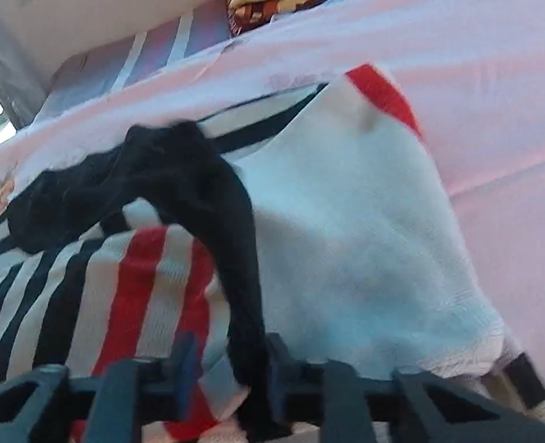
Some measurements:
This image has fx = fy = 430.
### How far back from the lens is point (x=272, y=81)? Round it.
Close to 0.32 m.

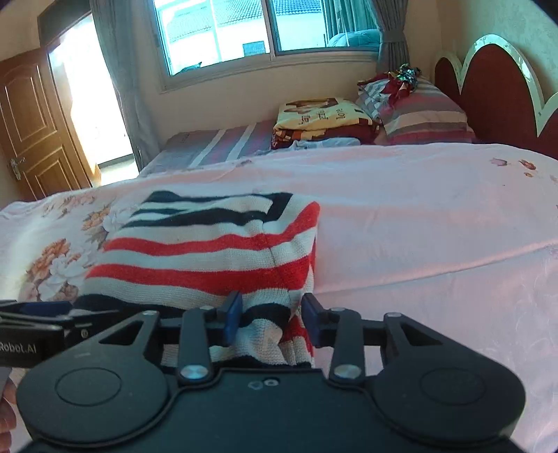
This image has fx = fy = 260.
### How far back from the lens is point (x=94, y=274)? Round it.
Close to 0.18 m.

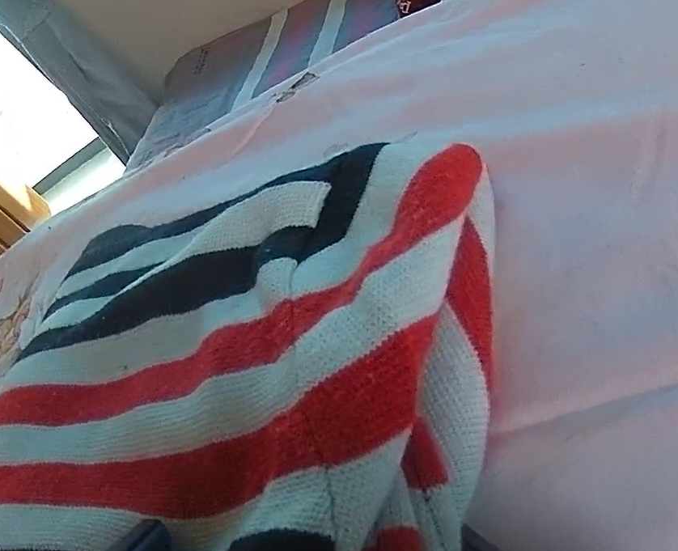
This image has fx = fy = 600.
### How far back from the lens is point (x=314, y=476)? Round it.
Close to 0.11 m.

